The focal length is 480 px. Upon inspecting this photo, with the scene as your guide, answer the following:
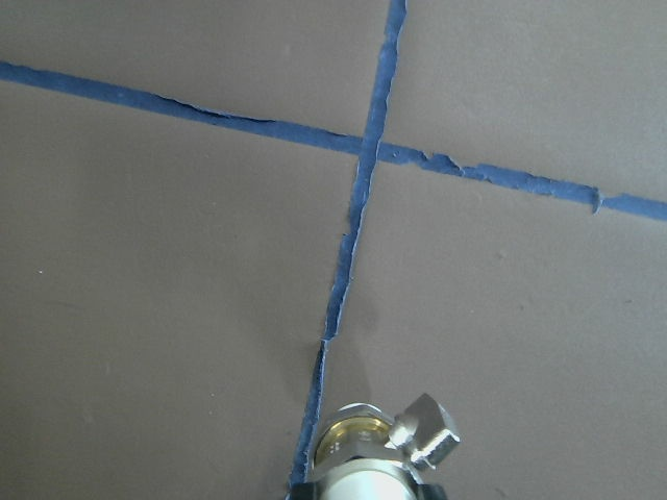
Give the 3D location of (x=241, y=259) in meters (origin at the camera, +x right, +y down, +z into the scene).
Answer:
(-0.049, 0.004, 0.257)

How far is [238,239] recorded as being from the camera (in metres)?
0.257

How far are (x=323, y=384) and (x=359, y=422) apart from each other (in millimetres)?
47

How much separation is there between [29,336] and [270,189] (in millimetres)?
148

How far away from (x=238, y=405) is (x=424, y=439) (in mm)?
104

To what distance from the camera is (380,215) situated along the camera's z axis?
0.259 metres

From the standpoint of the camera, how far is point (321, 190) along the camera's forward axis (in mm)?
258

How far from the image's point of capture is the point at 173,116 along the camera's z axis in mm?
257

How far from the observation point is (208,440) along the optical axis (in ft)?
0.838

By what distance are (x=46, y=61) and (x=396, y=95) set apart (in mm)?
187

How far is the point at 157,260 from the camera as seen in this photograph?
0.840ft

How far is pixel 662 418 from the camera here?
262 millimetres

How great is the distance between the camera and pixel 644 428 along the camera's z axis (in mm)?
261

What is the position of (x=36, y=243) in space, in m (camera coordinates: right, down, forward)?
(-0.156, -0.005, 0.254)

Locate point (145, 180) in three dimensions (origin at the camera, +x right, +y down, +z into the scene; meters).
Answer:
(-0.100, -0.038, 0.256)

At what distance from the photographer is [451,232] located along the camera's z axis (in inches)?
10.24

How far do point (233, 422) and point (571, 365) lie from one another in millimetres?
183

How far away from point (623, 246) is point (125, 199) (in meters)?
0.268
